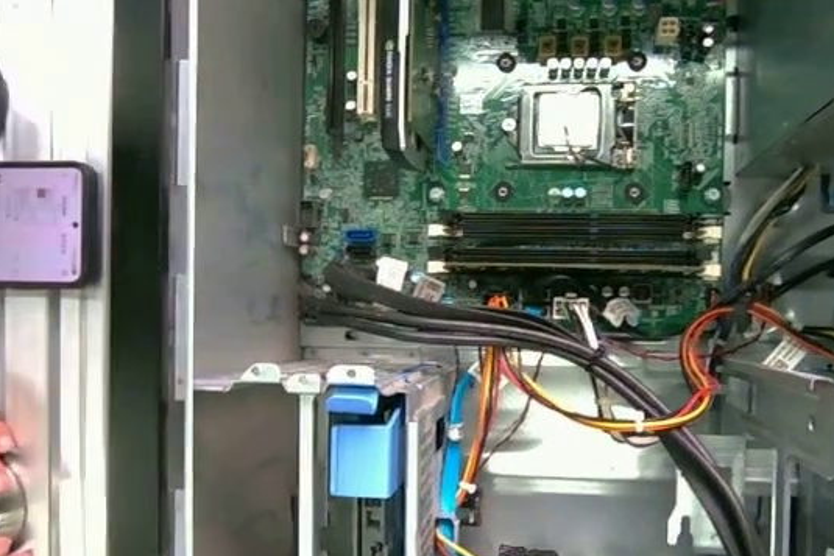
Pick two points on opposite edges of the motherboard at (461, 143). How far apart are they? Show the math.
True size ≈ 24.2 cm
Opposite edges: (306, 143), (724, 143)
Apparent size = 724 - 306 = 418 px
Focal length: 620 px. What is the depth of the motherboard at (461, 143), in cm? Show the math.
Depth = focal length · true size / apparent size = 620 · 24.2 / 418 = 35.9 cm
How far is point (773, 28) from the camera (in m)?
0.295
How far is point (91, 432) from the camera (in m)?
0.398
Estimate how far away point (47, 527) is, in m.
0.403
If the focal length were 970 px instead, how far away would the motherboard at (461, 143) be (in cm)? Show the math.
Depth = focal length · true size / apparent size = 970 · 24.2 / 418 = 56.2 cm
